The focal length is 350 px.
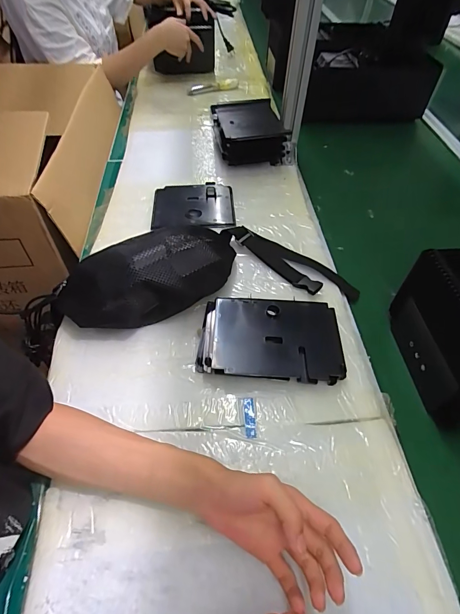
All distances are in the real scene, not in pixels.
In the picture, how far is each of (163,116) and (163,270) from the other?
0.653m

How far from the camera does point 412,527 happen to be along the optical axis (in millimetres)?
353

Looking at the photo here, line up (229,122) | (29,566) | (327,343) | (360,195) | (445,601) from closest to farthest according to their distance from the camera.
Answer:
(445,601) → (29,566) → (327,343) → (229,122) → (360,195)

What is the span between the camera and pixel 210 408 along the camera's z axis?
436mm

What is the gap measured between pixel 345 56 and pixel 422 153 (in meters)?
0.324

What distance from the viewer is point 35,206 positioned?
0.553 meters

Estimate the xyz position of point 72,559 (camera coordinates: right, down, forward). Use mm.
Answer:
(-153, 245, 344)

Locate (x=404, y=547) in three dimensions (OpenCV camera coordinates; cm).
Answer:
(16.9, 23.3, 34.2)

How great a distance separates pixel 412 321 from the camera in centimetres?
48.1

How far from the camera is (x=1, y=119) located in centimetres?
58.0

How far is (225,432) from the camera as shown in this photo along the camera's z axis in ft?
1.374

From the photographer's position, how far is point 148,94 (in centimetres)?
107.6

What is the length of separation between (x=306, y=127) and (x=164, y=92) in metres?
0.464

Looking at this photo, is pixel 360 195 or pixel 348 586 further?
pixel 360 195

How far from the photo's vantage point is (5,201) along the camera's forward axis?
539 mm

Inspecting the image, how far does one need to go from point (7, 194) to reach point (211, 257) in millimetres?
327

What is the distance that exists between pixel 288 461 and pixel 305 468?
2.0 cm

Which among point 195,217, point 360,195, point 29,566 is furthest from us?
point 360,195

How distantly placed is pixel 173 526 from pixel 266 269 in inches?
15.02

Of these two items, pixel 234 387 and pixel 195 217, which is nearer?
pixel 234 387

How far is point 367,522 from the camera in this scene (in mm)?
358

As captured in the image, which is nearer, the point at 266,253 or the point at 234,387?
the point at 234,387

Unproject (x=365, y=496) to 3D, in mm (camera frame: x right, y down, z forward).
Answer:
(143, 200, 373)
